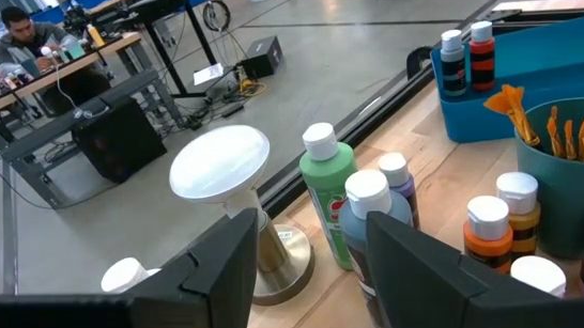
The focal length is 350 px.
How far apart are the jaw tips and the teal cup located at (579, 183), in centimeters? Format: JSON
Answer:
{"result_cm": 24}
